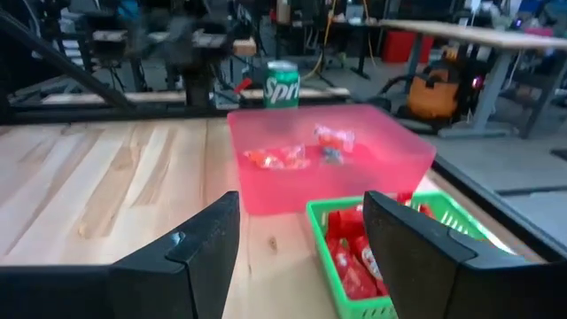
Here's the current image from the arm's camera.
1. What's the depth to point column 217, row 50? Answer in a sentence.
Seen from the camera, point column 217, row 50 lies at a depth of 428 millimetres.
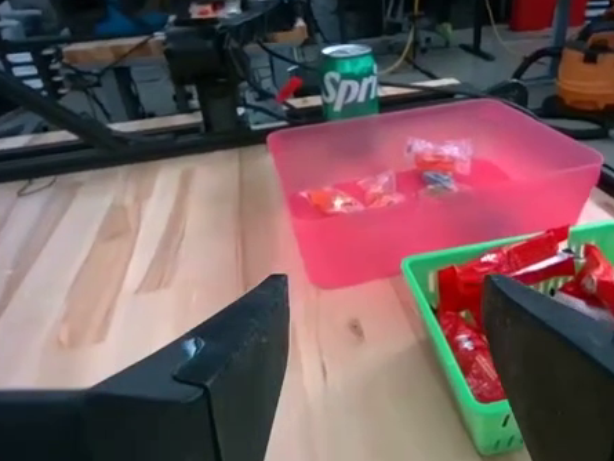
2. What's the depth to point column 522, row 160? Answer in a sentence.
Seen from the camera, point column 522, row 160 lies at a depth of 428 millimetres.
